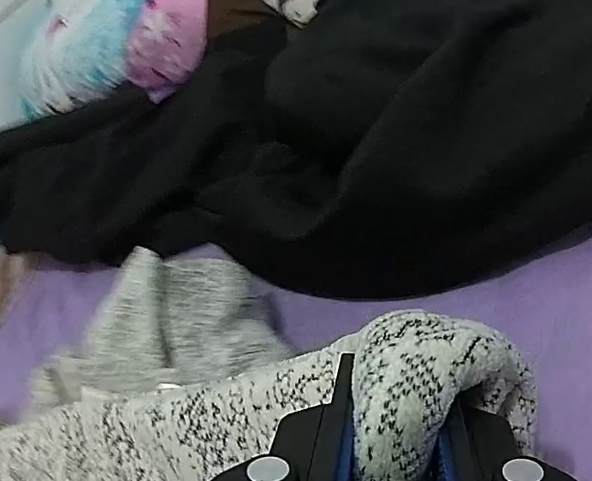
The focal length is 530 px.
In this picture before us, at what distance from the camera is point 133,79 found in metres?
0.97

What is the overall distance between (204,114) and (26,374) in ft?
1.38

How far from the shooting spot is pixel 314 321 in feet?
1.50

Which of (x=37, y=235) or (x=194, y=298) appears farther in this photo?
(x=37, y=235)

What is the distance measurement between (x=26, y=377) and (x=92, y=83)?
64.2cm

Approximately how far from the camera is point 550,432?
11.90 inches

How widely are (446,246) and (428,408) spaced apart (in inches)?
13.70

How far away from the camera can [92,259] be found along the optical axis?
0.70 m

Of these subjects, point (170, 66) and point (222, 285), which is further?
point (170, 66)

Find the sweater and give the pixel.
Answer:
(197, 417)

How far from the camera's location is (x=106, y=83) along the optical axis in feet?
3.31

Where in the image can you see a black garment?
(402, 134)

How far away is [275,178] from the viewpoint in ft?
1.67

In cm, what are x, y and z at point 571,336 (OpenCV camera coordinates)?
(20.1, 7.2, 34.9)

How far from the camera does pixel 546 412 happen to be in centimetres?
31.4

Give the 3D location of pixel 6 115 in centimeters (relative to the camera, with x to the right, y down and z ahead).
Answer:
(-70.5, -29.1, 111.3)

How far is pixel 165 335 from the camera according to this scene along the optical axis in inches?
17.30

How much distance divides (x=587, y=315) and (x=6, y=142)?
78.6cm

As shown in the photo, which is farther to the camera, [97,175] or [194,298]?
[97,175]
